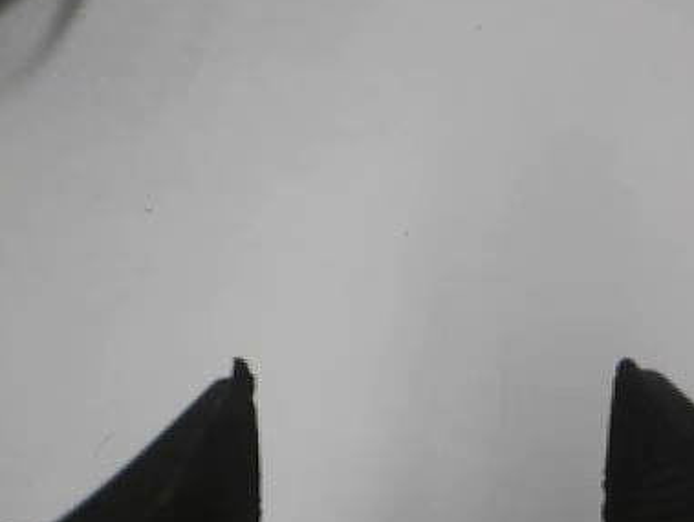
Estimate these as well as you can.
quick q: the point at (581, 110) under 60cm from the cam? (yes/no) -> yes
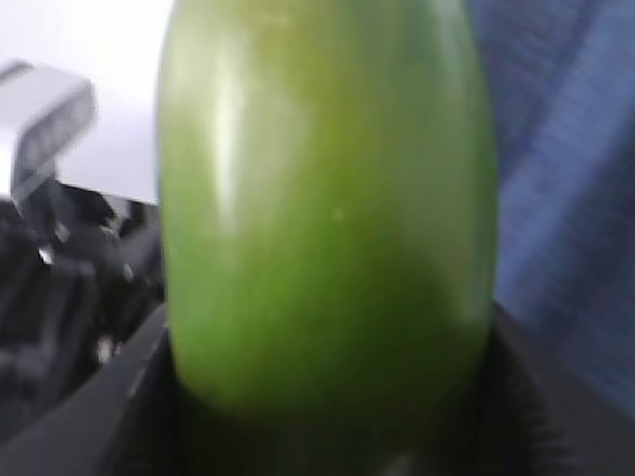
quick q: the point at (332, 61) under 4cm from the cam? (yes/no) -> no
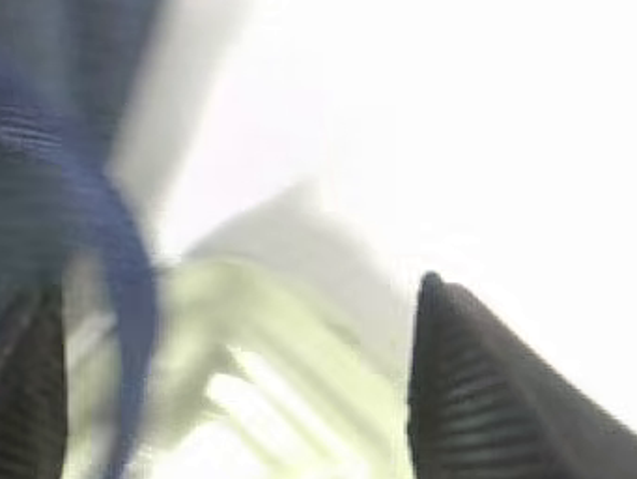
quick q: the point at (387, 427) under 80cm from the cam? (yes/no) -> yes
